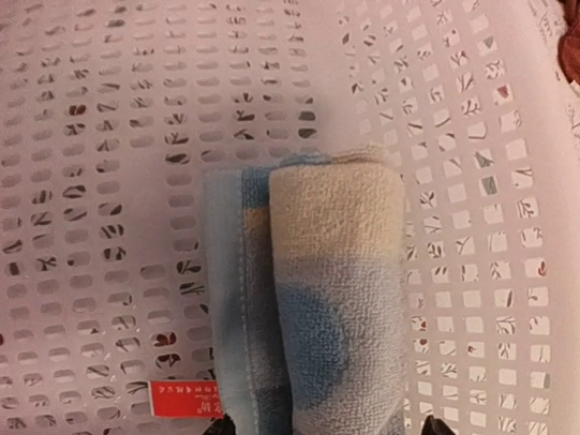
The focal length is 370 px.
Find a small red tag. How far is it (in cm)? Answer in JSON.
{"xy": [175, 399], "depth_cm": 13.9}
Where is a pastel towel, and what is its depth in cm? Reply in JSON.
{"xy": [337, 213], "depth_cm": 11.3}
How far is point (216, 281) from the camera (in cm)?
12.3
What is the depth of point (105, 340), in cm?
13.3
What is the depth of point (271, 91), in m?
0.171
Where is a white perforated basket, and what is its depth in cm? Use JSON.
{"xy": [120, 101], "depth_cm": 14.1}
